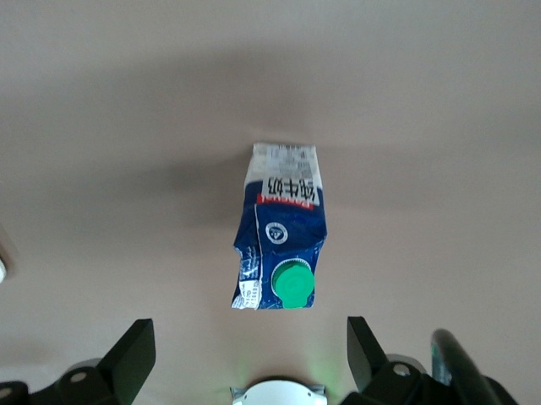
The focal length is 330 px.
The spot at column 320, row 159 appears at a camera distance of 40.5 centimeters.
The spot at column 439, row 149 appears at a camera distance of 39.4 centimeters.
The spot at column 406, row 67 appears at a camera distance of 35.0 centimeters.
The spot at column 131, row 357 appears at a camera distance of 12.4 centimeters.
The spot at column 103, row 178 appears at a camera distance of 42.5 centimeters.
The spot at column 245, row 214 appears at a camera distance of 25.4 centimeters.
